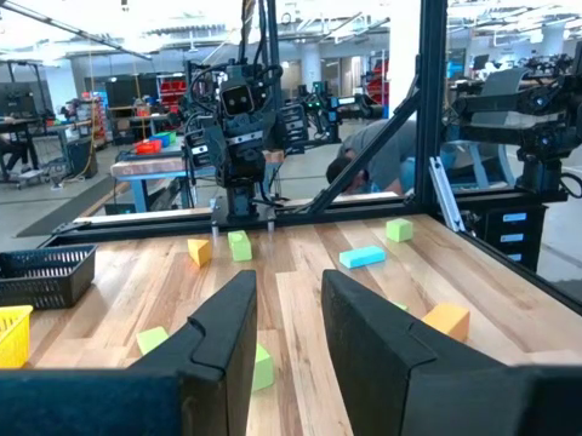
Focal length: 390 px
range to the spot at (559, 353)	1.3 feet
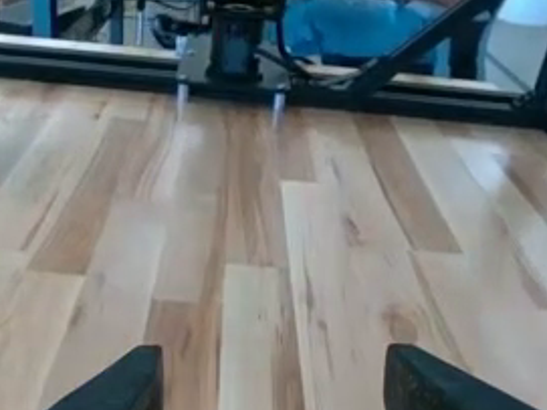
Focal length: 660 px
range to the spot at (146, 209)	1.6 feet
